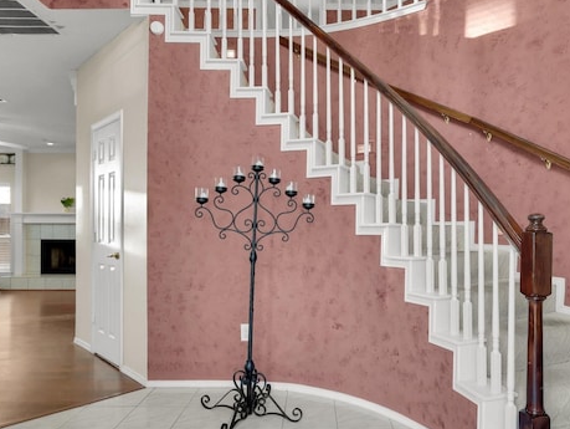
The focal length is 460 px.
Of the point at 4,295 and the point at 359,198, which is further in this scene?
the point at 4,295

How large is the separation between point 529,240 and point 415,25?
9.03 ft

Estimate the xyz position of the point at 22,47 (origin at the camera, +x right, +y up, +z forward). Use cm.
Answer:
(-249, 158, 470)

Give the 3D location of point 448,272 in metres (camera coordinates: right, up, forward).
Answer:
(1.04, -0.37, 2.86)

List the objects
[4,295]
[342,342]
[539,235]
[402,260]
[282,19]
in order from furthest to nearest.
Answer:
[4,295]
[282,19]
[342,342]
[402,260]
[539,235]

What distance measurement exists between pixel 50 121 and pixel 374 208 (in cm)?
656

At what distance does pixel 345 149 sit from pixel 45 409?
2984mm

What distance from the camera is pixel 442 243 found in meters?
2.47

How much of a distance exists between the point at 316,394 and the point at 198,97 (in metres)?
2.41

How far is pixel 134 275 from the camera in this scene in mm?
3821

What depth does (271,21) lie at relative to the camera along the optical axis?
458 centimetres

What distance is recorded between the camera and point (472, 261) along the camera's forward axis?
118 inches

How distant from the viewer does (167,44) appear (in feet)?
12.2

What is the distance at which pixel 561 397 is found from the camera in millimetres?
2183

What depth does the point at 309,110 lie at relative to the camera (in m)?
4.10

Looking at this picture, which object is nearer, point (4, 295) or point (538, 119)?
point (538, 119)

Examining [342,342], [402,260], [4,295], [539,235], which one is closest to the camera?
[539,235]

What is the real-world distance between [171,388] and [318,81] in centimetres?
285

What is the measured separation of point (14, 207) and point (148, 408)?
837 centimetres

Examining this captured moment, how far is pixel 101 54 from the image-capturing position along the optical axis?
4.63 metres

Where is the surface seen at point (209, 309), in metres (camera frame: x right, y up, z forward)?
(-0.58, -0.73, 3.58)

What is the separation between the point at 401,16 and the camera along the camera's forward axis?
13.3 ft

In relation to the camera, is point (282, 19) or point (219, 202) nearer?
point (219, 202)
